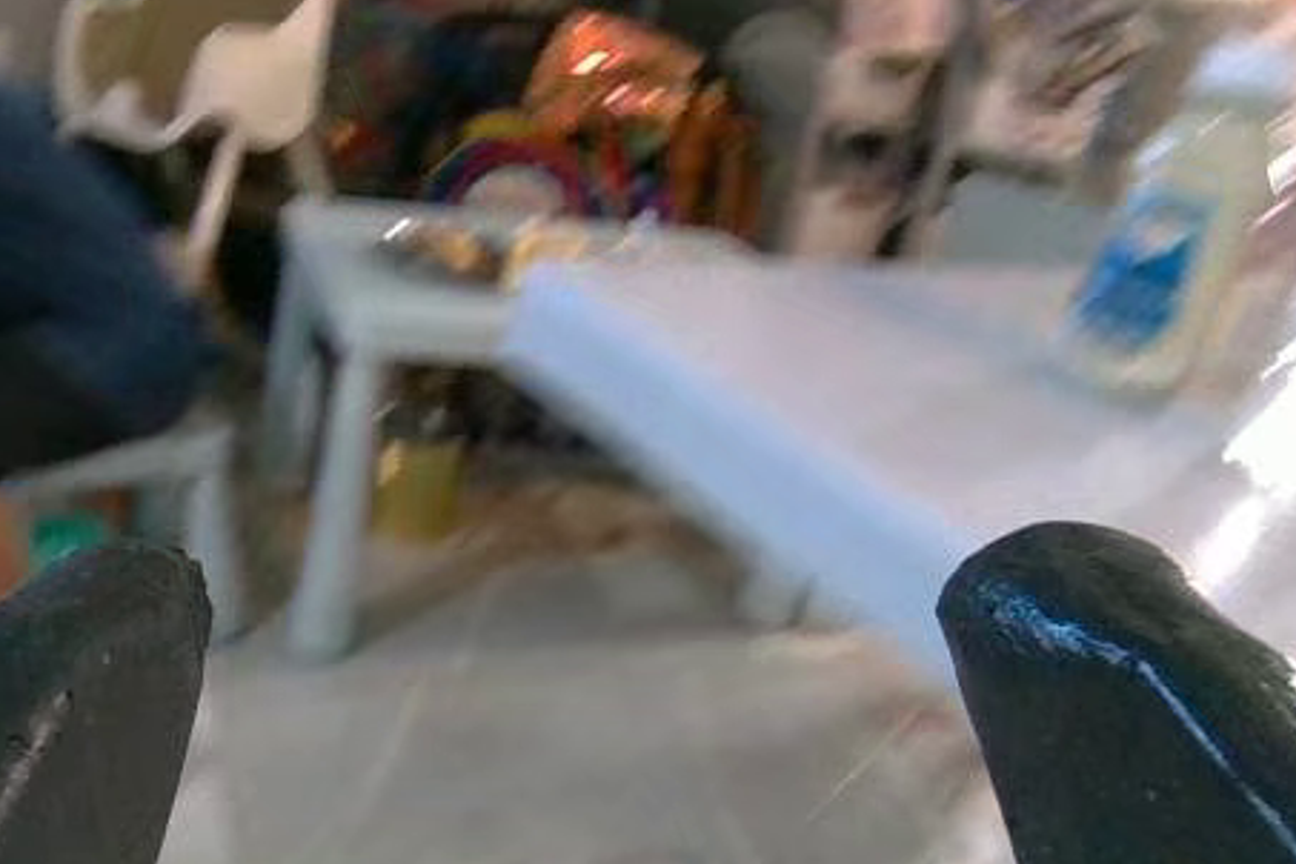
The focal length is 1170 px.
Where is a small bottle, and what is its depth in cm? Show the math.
Pixel: (1157, 290)
Edge pixels: (1132, 191), (1244, 240)
Apparent size = √((1244 - 1132)² + (240 - 191)²) = 122 px
Real size ≈ 4.6 cm
Distance from the camera = focal length × real size / apparent size = 1170 × 4.6 / 122 = 44.1 cm
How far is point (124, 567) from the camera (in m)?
0.084
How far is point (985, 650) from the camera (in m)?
0.095
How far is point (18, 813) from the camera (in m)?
0.065
